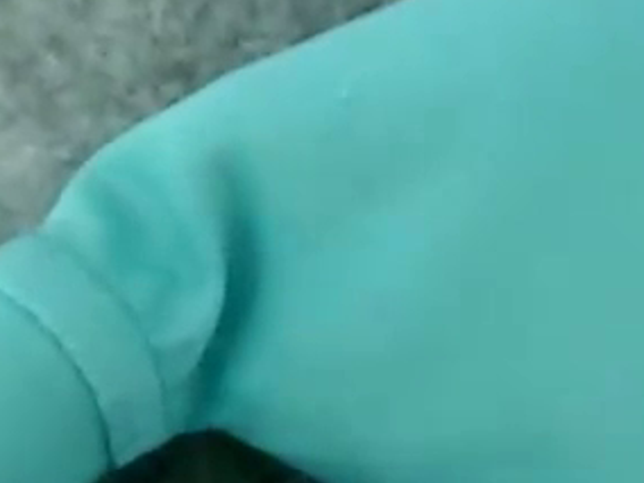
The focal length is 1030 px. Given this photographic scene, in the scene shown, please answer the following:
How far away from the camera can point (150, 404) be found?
12.7 centimetres

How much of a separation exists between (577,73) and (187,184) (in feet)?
0.162

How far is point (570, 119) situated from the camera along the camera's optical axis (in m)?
0.130

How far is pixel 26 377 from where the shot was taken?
0.390 ft

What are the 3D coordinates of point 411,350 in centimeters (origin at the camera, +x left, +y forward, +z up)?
(-1.2, 13.4, -1.4)

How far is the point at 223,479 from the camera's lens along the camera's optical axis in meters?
0.124

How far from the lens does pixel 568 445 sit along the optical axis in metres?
0.137

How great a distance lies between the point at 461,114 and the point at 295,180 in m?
0.022

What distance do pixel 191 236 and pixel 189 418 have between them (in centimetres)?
2.5

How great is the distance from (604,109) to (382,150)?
1.08 inches

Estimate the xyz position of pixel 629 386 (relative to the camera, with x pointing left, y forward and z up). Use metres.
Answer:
(-0.040, 0.136, -0.019)

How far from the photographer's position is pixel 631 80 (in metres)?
0.129

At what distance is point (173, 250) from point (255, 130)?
0.018 metres

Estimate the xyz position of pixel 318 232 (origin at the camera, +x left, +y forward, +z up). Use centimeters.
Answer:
(0.0, 13.1, 0.1)

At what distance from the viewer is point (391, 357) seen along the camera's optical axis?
134 mm

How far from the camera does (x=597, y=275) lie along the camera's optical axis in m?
0.133

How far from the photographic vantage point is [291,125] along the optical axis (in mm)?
129
